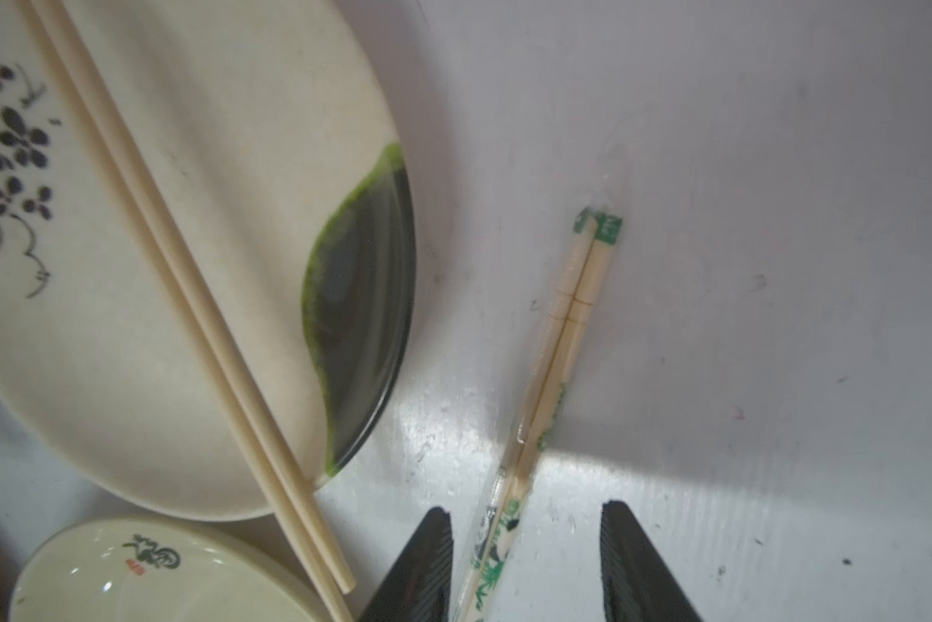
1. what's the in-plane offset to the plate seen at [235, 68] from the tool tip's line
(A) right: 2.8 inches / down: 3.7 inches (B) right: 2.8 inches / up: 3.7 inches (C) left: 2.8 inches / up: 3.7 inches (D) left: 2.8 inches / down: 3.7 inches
(C) left: 2.8 inches / up: 3.7 inches
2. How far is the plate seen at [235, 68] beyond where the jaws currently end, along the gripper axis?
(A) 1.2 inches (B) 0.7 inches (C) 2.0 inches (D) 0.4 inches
(C) 2.0 inches
